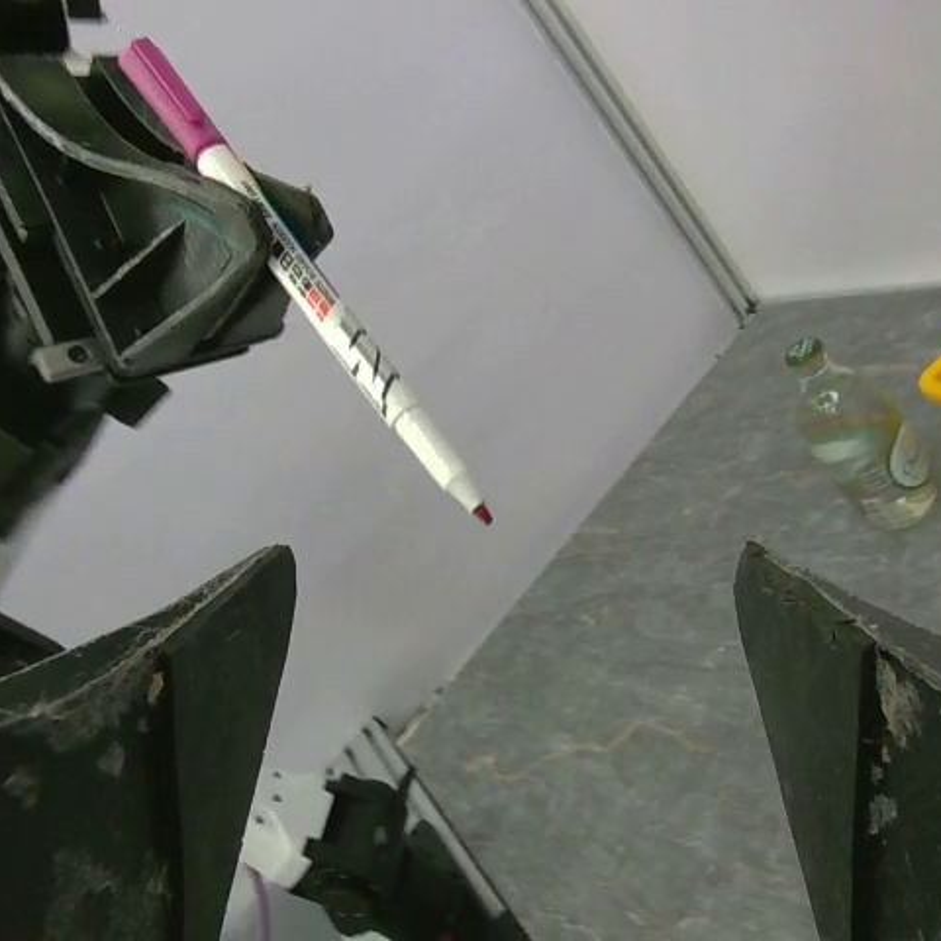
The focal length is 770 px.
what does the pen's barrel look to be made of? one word Plastic
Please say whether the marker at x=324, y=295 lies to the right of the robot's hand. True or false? false
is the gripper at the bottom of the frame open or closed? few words Open, jaws wide apart
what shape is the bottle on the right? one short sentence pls It has a rounded body that narrows to a short neck with a round cap.
